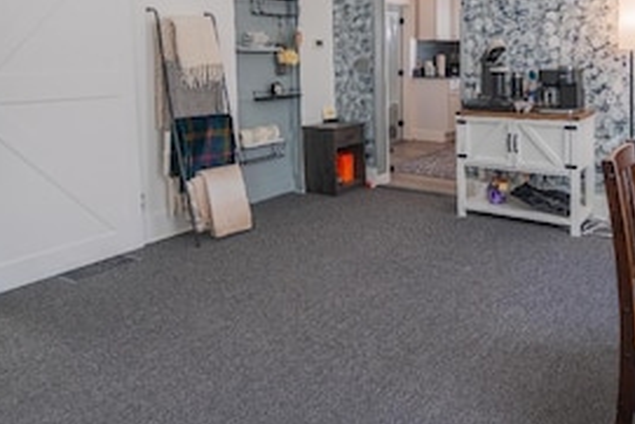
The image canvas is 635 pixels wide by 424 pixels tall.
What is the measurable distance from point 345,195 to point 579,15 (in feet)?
8.59

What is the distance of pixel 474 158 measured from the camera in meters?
4.00

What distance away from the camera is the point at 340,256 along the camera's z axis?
3.58 metres

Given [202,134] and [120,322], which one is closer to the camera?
[120,322]

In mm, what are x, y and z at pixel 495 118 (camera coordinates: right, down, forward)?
(1378, -715, 3791)

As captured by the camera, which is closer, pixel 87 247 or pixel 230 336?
pixel 230 336

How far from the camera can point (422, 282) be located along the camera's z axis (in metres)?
3.09

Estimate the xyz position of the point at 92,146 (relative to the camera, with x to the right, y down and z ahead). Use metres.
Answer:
(-1.38, -0.48, 3.73)

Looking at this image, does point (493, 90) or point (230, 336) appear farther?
point (493, 90)

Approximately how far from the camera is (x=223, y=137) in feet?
13.8

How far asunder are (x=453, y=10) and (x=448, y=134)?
1.87 m

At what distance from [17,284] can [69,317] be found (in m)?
0.63

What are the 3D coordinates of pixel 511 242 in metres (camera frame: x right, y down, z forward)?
(1.36, 0.19, 3.55)

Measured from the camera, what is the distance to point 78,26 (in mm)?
3477

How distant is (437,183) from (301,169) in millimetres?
1338

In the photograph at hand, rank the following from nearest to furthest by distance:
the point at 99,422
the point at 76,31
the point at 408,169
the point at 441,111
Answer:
the point at 99,422 → the point at 76,31 → the point at 408,169 → the point at 441,111

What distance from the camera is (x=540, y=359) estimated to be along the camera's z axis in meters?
2.26

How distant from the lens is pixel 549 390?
2073 mm

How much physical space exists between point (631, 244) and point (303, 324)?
5.48 feet

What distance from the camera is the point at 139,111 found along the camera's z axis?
3933mm

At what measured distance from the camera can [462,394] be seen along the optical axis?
2.12 m

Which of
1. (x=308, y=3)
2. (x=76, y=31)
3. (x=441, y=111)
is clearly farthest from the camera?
(x=441, y=111)

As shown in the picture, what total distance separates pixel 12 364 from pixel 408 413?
1.74 meters
